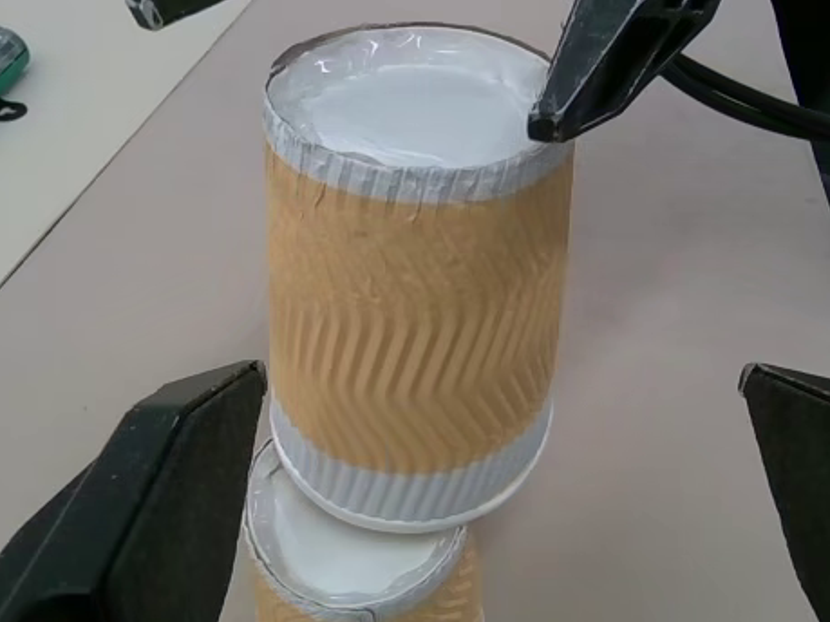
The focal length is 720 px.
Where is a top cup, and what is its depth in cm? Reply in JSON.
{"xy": [420, 212], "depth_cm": 10.7}
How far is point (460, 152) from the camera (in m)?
0.108
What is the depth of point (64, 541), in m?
0.060
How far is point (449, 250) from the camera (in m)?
0.111
